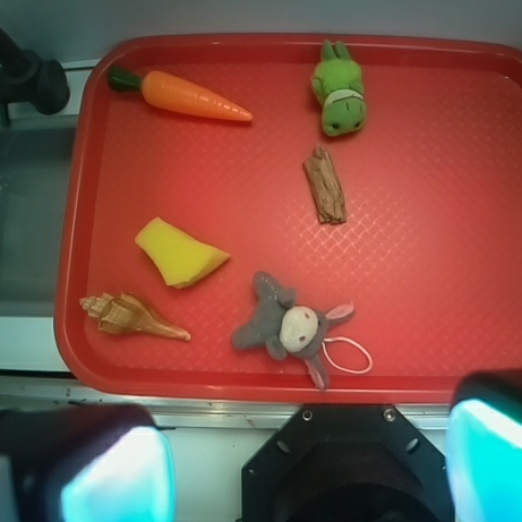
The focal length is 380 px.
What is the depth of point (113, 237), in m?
0.297
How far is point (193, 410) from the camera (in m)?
0.282
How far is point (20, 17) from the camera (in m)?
0.271
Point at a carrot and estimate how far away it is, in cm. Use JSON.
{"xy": [190, 96], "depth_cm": 29.4}
